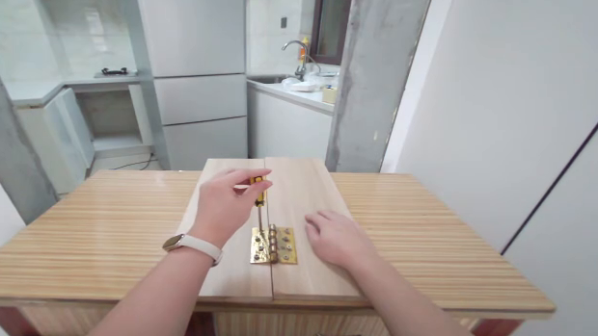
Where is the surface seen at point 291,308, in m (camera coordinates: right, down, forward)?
(-0.012, 0.266, 0.437)

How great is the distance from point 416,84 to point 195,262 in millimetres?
771

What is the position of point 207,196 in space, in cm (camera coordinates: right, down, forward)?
(-11.9, 4.9, 37.7)

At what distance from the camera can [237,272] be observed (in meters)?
0.446

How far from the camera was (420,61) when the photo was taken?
78.2 centimetres

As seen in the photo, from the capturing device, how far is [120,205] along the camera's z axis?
2.105 ft

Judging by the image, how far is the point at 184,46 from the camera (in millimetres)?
1403

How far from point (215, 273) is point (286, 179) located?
1.217 feet

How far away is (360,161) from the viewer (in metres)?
1.046

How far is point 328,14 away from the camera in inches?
82.48

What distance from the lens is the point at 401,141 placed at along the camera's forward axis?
93.5 cm

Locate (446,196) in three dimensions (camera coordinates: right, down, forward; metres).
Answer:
(0.477, 0.126, 1.084)

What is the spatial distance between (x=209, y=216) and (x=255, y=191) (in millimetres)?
82

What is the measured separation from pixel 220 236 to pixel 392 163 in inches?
28.86

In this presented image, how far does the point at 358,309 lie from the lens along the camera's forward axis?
1.485 ft

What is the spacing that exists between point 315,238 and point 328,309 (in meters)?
0.131

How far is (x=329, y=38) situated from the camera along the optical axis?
7.357 feet

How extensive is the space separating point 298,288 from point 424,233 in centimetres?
30.9
